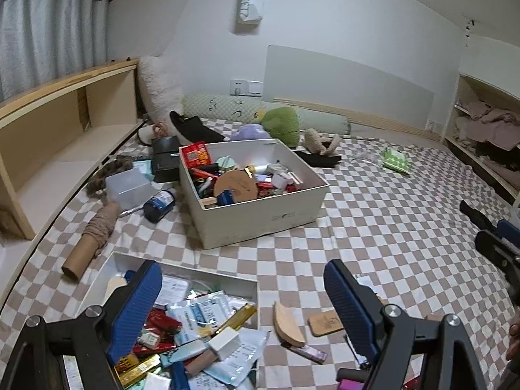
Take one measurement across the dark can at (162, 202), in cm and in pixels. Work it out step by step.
Physical size: about 8.5 cm
Endpoints: (146, 218), (172, 193)
Apparent size = sqrt((172 - 146)^2 + (218 - 193)^2) = 36 px
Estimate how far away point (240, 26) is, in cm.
95.1
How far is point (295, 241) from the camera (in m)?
0.534
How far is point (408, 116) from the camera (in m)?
1.194
